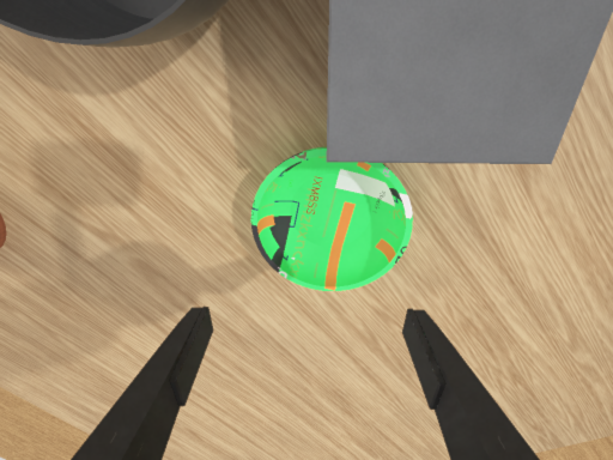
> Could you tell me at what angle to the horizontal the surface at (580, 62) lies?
0°
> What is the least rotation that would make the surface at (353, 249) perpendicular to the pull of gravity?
31°
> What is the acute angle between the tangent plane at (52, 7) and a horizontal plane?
76°
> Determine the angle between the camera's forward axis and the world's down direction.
29°
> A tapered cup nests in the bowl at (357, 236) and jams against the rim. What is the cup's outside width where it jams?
9.2 cm
